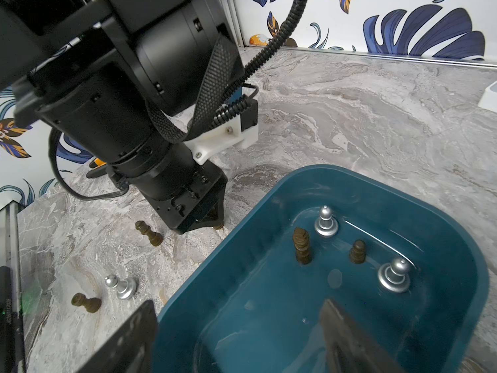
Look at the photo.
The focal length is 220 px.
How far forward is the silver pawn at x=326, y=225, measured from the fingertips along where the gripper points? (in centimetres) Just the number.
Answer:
14.1
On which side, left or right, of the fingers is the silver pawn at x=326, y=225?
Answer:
right
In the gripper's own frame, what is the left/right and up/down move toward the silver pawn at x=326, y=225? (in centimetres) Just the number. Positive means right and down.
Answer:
[9.4, 5.9]
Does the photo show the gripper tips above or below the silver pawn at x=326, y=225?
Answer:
below
